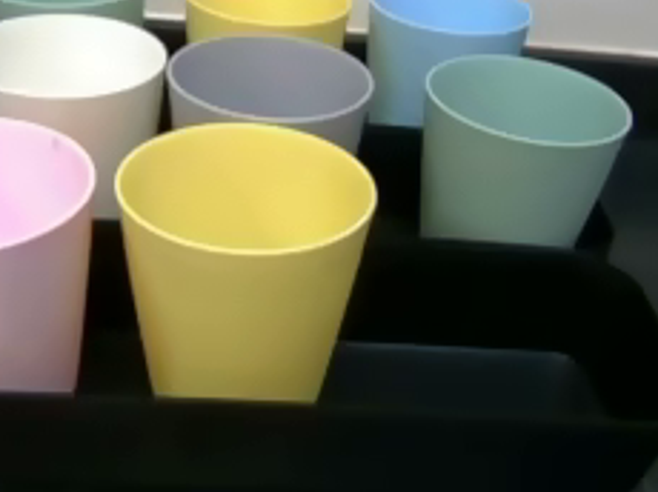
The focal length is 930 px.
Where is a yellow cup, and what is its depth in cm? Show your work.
Pixel: (244, 193)
Opposite edges: (246, 124), (246, 399)
Apparent size = 399 - 124 = 275 px
True size: about 8.5 cm
Depth = focal length * true size / apparent size = 930 * 8.5 / 275 = 28.7 cm
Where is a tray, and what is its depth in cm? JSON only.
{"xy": [510, 381], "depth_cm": 33.5}
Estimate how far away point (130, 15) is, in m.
0.407
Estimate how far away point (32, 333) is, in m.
0.257
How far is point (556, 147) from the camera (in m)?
0.313
